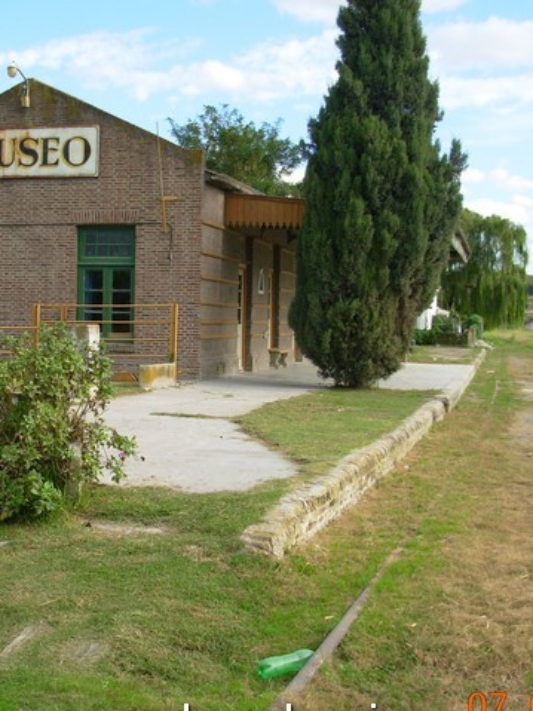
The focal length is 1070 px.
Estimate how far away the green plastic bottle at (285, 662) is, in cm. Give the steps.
Opposite edges: (256, 667), (313, 653)
True size ~ 28.5 cm
Size in pixels = sqrt((313 - 256)**2 + (667 - 653)**2) = 59 px
Depth = focal length * true size / size in pixels = 1070 * 28.5 / 59 = 516.9 cm
